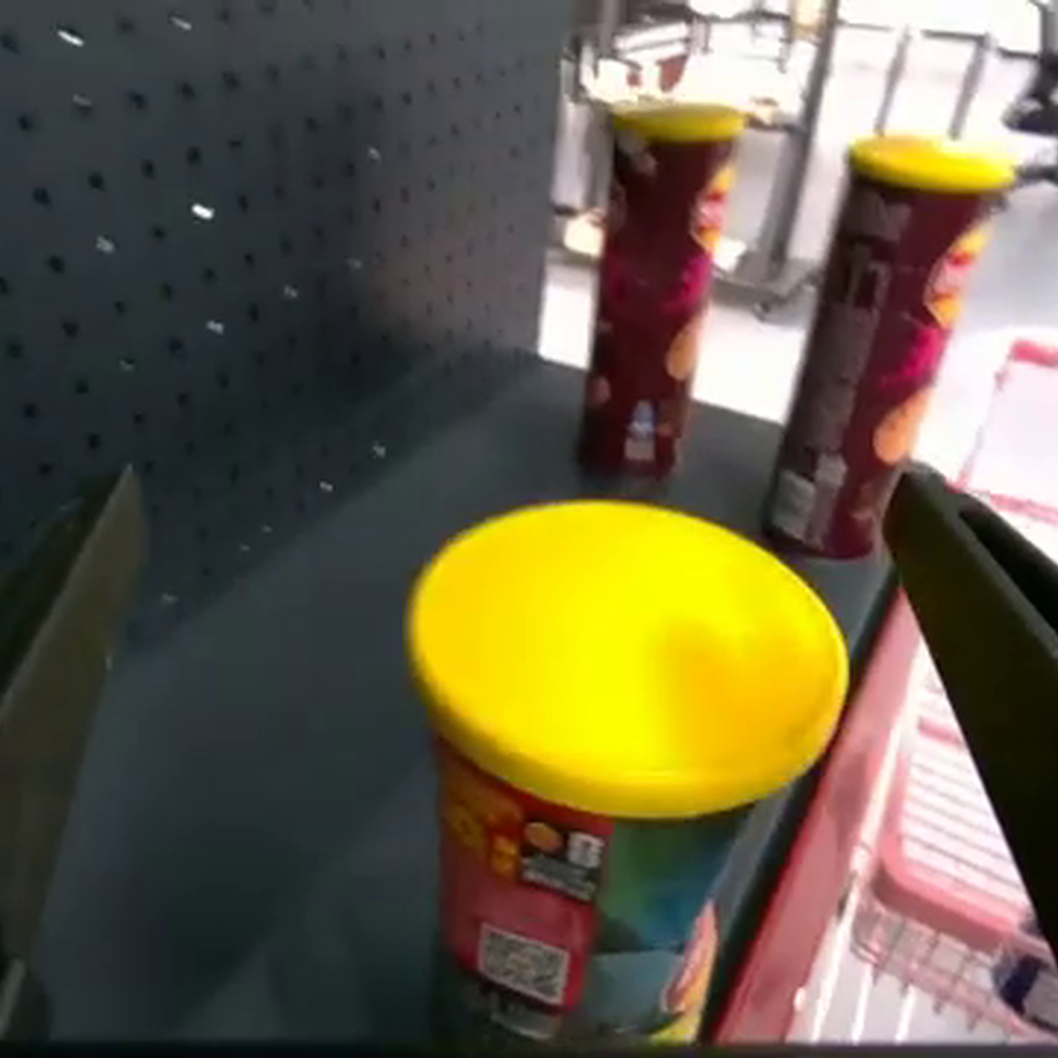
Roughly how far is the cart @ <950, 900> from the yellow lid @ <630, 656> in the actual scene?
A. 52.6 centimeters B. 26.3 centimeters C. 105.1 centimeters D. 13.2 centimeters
A

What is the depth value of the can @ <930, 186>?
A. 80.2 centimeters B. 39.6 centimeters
B

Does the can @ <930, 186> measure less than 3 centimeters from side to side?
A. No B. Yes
A

